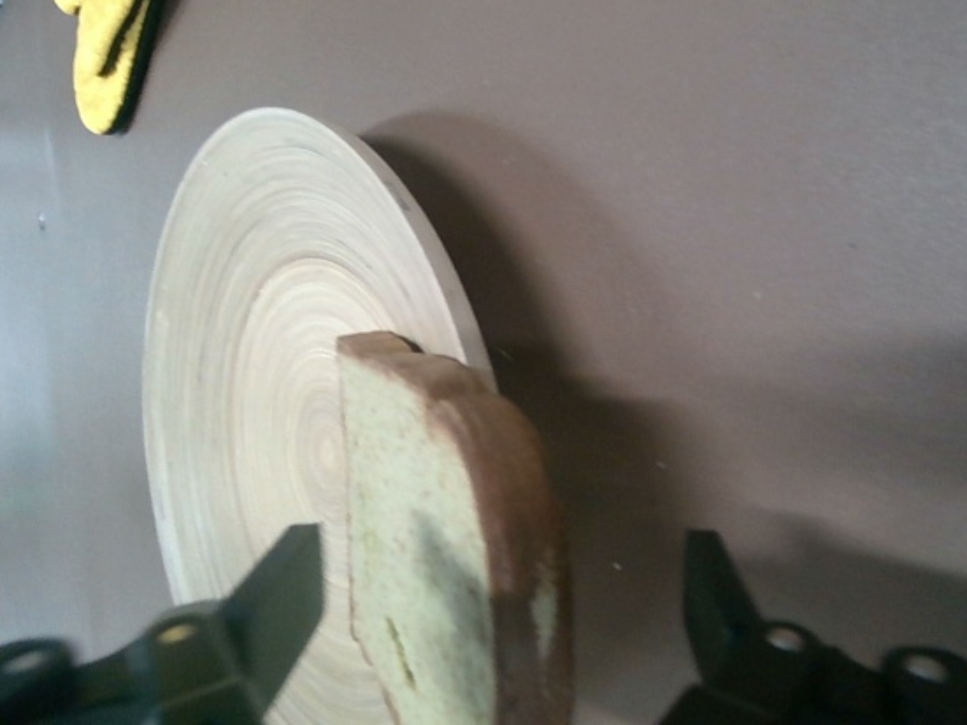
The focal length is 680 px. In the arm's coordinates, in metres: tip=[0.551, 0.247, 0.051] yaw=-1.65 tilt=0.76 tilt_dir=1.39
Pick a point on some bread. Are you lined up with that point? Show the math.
Bread: at (427, 481)
Going straight down, the gripper lands at: (509, 553)
Error right in the image ~ -0.016 m
Error up in the image ~ 0.018 m
Image right, in the arm's axes = (cos(yaw), sin(yaw)) = (cos(-1.65), sin(-1.65)) = (-0.079, -0.997)
Image up, in the arm's axes = (-sin(yaw), cos(yaw)) = (0.997, -0.079)
Move = error right * image right + error up * image up = -0.016 * (-0.079, -0.997) + 0.018 * (0.997, -0.079) = (0.019, 0.015) m
Goal = tip + move = (0.551, 0.247) + (0.019, 0.015) = (0.570, 0.262) m
Length of the move = sqrt(0.019**2 + 0.015**2) = 0.024 m
Lined up (within 0.02 m)? 0.024 >= 0.02, so no
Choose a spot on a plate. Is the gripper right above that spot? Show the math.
Plate: at (250, 339)
Going straight down, the gripper lands at: (509, 553)
Error right in the image ~ -0.230 m
Error up in the image ~ 0.037 m
Image right, in the arm's axes = (cos(yaw), sin(yaw)) = (cos(-1.65), sin(-1.65)) = (-0.079, -0.997)
Image up, in the arm's axes = (-sin(yaw), cos(yaw)) = (0.997, -0.079)
Move = error right * image right + error up * image up = -0.230 * (-0.079, -0.997) + 0.037 * (0.997, -0.079) = (0.055, 0.226) m
Goal = tip + move = (0.551, 0.247) + (0.055, 0.226) = (0.606, 0.473) m
Length of the move = sqrt(0.055**2 + 0.226**2) = 0.233 m
Lined up (within 0.02 m)? 0.233 >= 0.02, so no
